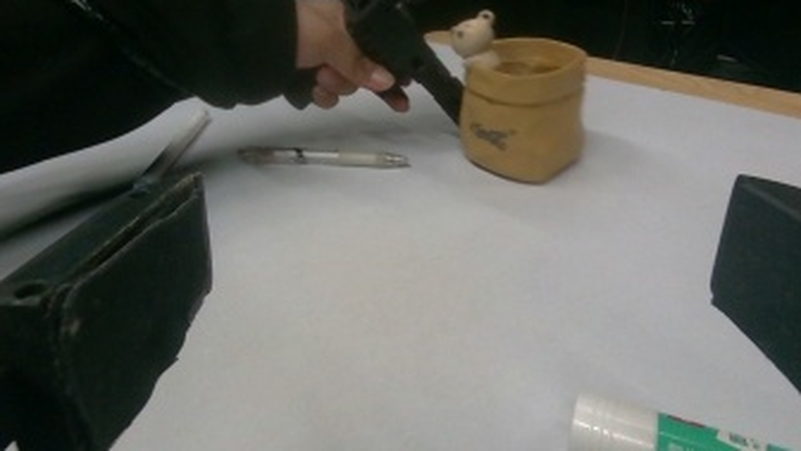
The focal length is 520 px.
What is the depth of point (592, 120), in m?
0.413
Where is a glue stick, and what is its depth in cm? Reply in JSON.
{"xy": [616, 425], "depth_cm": 16.6}
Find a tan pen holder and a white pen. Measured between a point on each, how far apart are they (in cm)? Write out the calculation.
Tan pen holder: pixel (520, 110), depth ~ 32.2 cm
White pen: pixel (261, 156), depth ~ 42.2 cm
Difference in the image plane ~ 19.1 cm
Depth difference = 42.2 - 32.2 = 10.0 cm
Straight-line distance = sqrt(difference in the image plane**2 + depth difference**2) = sqrt(19.1**2 + 10.0**2) = 21.6 cm
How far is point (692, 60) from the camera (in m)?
1.879
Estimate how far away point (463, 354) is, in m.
0.229
